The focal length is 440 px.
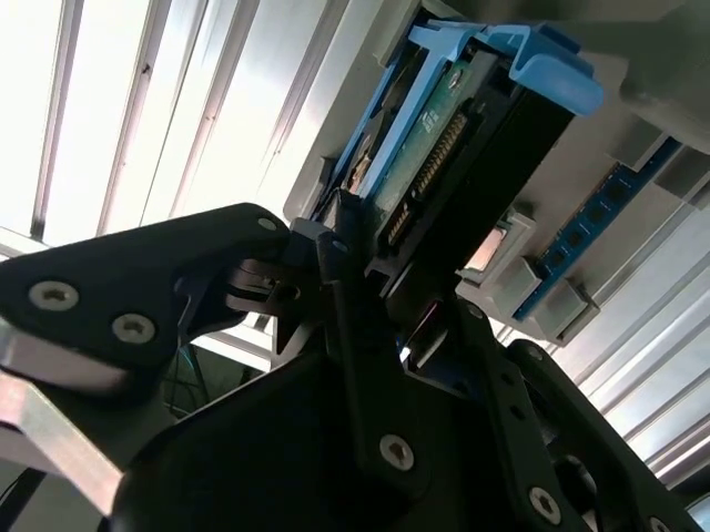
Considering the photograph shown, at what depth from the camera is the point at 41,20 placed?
228mm

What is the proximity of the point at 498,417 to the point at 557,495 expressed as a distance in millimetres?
15

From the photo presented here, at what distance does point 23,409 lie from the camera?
6.4 cm

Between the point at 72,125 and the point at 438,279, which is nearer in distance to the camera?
the point at 438,279

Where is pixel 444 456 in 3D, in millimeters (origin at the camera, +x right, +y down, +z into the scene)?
(16, 34, 77)

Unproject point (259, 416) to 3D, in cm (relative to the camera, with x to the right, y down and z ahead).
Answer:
(-1.4, 2.3, 6.8)

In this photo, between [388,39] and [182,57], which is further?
[182,57]

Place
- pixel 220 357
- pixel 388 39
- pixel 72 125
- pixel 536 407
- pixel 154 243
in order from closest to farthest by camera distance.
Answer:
pixel 154 243, pixel 536 407, pixel 388 39, pixel 72 125, pixel 220 357

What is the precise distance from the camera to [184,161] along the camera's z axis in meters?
0.26

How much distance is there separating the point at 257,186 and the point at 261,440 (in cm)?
22.4

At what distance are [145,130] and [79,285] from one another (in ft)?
0.72

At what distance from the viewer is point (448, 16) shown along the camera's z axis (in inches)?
7.11

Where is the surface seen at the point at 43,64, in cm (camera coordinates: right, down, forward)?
(-17.0, -11.0, 23.9)

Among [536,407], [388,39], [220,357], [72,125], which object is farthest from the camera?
[220,357]

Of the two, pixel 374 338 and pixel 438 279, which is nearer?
pixel 374 338

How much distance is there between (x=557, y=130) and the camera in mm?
89

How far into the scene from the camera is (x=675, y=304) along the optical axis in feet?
0.99

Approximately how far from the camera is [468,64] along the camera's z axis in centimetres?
11.1

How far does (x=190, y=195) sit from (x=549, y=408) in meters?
0.24

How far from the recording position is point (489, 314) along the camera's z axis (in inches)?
11.99

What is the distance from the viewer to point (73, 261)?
2.86 inches

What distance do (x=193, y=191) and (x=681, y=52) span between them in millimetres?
246

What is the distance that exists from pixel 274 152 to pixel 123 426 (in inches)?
8.54
